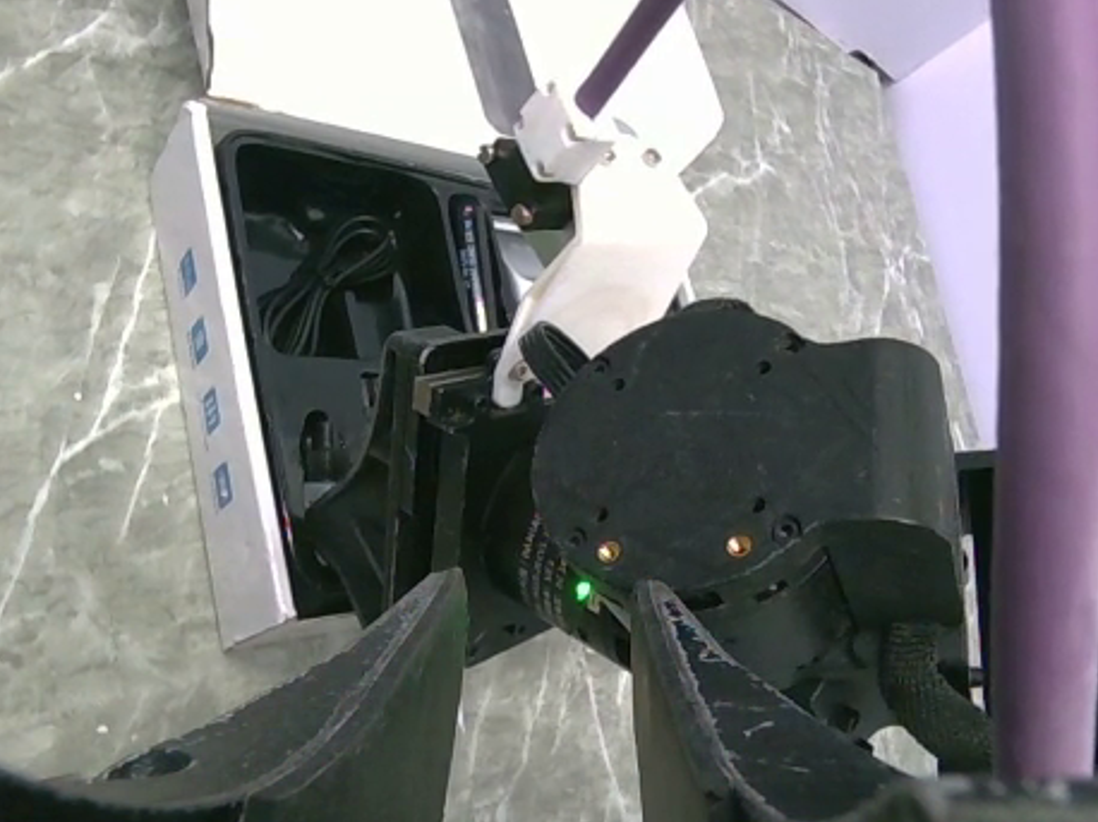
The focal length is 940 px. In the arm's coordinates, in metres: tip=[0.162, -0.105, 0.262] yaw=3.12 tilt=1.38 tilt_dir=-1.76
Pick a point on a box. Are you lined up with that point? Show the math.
Box: at (375, 41)
Spot straight below the gripper: (91, 762)
Gap right in the image ~ 0.032 m
Gap up in the image ~ 0.321 m
Image right, in the arm's axes = (cos(yaw), sin(yaw)) = (cos(3.12), sin(3.12)) = (-1.000, 0.022)
Image up, in the arm's axes = (-sin(yaw), cos(yaw)) = (-0.022, -1.000)
Move = gap right * image right + gap up * image up = 0.032 * (-1.000, 0.022) + 0.321 * (-0.022, -1.000) = (-0.039, -0.320) m
New position = tip + move = (0.162, -0.105) + (-0.039, -0.320) = (0.123, -0.425) m
Length of the move = sqrt((-0.039)**2 + (-0.320)**2) = 0.322 m
Lined up (within 0.02 m)? 0.322 >= 0.02, so no
